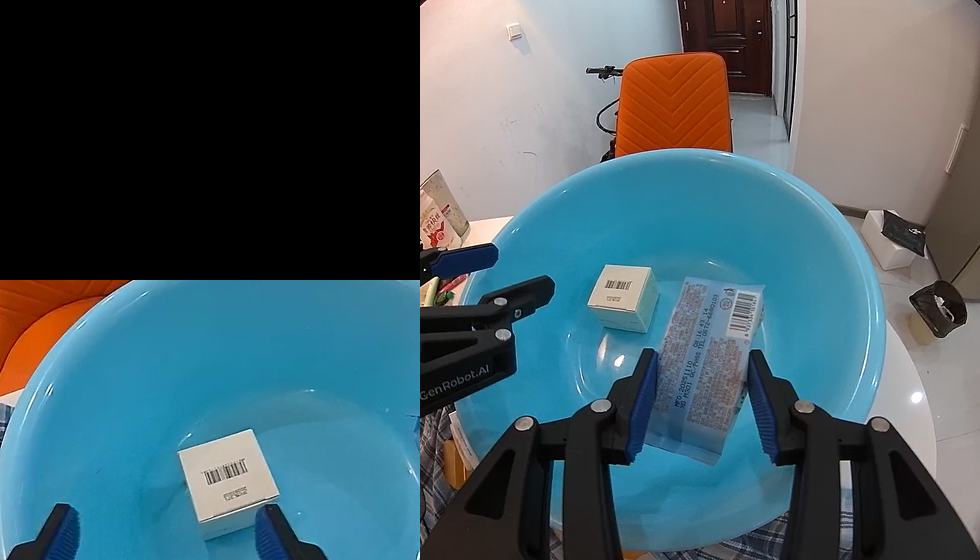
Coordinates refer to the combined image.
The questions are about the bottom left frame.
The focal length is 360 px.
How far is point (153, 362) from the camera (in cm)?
22.1
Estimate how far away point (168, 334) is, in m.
0.219
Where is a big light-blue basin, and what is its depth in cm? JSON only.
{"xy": [108, 397], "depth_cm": 20.3}
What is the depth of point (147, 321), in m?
0.209
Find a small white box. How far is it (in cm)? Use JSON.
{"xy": [227, 482], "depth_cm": 21.0}
